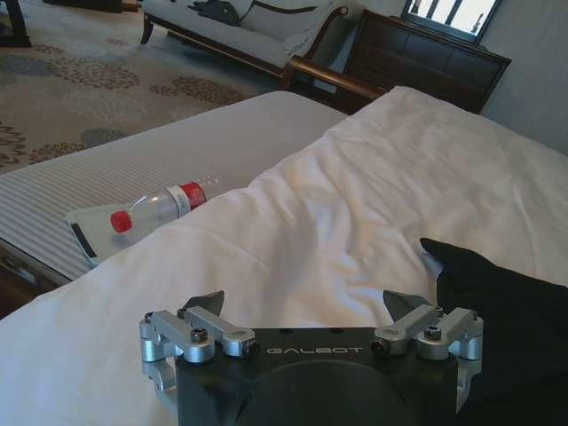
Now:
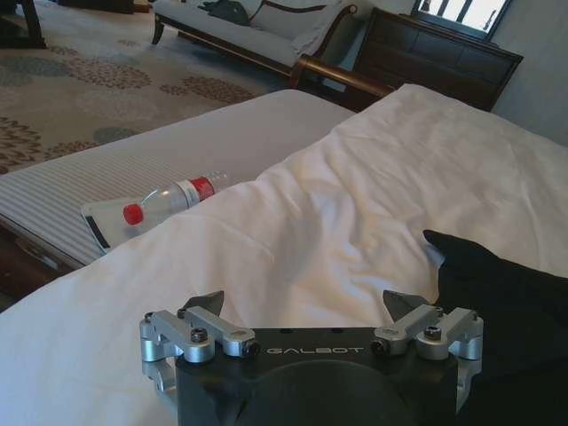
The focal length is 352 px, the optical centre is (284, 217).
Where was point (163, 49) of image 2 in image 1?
[152, 49]
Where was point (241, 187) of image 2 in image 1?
[234, 195]
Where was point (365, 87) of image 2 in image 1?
[356, 89]
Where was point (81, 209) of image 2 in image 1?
[66, 216]
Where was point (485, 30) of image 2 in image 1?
[474, 33]
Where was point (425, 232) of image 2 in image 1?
[422, 240]
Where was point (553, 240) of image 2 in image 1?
[548, 246]
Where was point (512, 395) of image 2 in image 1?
[517, 415]
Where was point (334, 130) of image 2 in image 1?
[326, 133]
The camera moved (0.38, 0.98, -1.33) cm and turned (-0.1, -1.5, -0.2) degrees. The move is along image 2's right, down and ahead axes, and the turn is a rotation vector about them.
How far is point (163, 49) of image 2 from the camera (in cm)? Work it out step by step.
Match in image 1: (152, 49)
Lens distortion: small
With the camera's turn undone = (152, 49) rotated by (0.1, 1.5, 0.2) degrees = (163, 49)
Parallax in x = 163 − 163 = 0 px, too small to triangulate
Estimated depth ≈ 312.1 cm
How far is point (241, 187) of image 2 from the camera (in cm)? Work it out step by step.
Match in image 1: (234, 195)
Lens distortion: small
With the camera's turn undone = (234, 195) rotated by (0.1, 1.5, 0.2) degrees = (243, 194)
Parallax in y = 194 − 187 = 7 px, too small to triangulate
Estimated depth ≈ 42.2 cm
